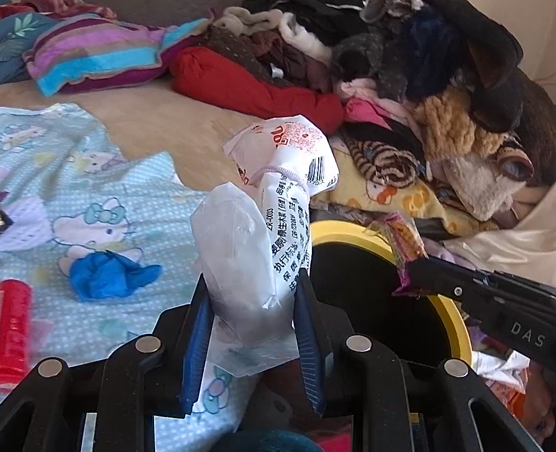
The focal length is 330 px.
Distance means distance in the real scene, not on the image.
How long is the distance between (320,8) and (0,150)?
95.2 cm

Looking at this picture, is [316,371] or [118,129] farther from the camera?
[118,129]

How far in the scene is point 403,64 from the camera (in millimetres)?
803

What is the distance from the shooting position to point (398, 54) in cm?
82.3

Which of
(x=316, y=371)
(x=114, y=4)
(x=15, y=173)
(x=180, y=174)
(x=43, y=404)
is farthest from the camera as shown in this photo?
(x=114, y=4)

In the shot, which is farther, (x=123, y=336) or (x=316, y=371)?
(x=123, y=336)

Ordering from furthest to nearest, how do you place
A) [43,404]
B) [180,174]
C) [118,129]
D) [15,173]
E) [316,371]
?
1. [118,129]
2. [180,174]
3. [15,173]
4. [316,371]
5. [43,404]

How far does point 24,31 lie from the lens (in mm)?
565

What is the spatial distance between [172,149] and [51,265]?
1.092ft

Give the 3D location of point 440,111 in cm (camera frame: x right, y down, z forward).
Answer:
(45.7, -30.7, 78.1)

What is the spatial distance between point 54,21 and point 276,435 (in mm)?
1081

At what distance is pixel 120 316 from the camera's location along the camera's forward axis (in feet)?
0.794

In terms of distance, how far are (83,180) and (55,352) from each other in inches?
9.35

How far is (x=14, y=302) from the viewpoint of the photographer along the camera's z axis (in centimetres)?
18.1

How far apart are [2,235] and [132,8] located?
1.567m

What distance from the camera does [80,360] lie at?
195mm

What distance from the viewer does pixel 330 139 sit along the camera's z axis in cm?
98.5

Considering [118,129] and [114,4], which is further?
[114,4]

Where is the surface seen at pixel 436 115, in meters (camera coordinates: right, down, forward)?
(0.443, -0.295, 0.786)

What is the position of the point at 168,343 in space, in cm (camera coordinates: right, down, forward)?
(-2.8, 3.2, 7.9)

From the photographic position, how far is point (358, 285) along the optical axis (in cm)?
45.9

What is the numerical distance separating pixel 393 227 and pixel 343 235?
0.192 meters

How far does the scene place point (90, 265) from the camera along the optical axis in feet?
0.794
